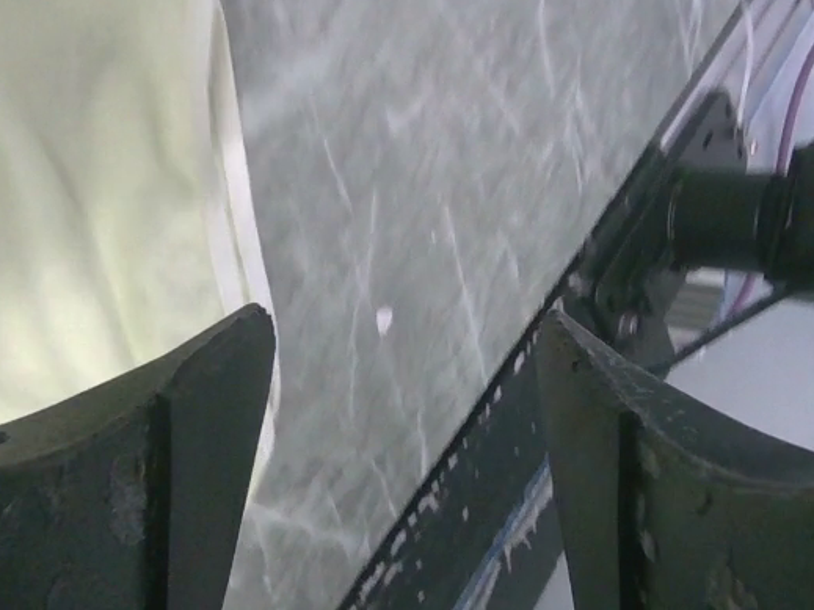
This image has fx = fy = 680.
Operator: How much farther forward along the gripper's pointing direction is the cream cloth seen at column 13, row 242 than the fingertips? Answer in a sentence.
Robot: For the fingertips to be even with the cream cloth, the arm must advance 3.7 centimeters.
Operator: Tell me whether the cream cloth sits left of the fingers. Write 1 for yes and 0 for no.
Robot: 1
